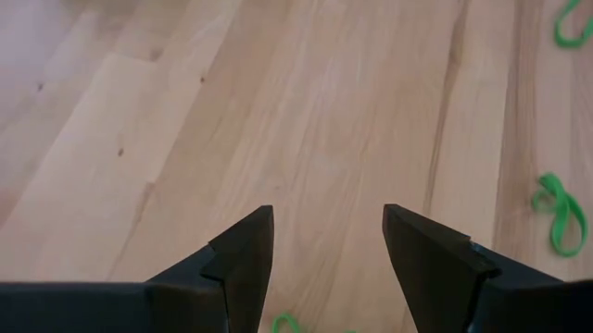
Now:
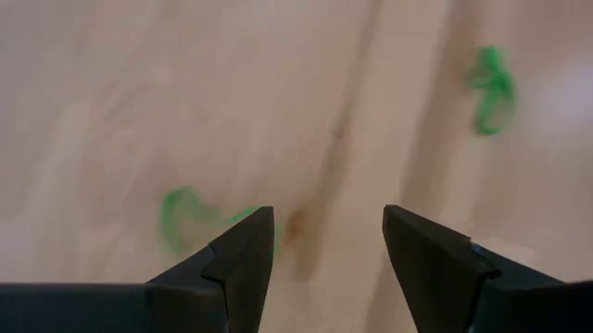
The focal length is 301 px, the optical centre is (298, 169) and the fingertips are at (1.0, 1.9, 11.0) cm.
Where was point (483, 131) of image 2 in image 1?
[560, 253]
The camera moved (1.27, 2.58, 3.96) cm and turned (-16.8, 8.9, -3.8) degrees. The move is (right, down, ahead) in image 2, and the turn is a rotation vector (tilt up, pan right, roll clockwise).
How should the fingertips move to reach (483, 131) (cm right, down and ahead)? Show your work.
Same point in image 1: (560, 253)
Lens distortion: small
Corrected for the turn = (560, 253) rotated by (16.8, -8.9, 3.8) degrees = (476, 172)
Disparity in y = 172 - 131 = 41 px
Pixels from centre = 172 - 169 = 3 px
Depth = (focal length · move down - pixels from centre · move ahead) / disparity = (301 · 2.58 - 3 · 3.96) / 41 = (776.58 - 11.88) / 41 = 764.7 / 41 = 18.7 cm
Right of the camera = (x - centre x) · depth / focal length = (483 - 298) · 18.7 / 301 = 11.5 cm
Down from the camera = (y - centre y) · depth / focal length = (131 - 169) · 18.7 / 301 = -2.4 cm
From the fingertips = (right, down, depth) - fingertips = (11.5, -2.4, 18.7) - (1.0, 1.9, 11.0) = (10.5, -4.3, 7.7) cm
Between the fingers? no
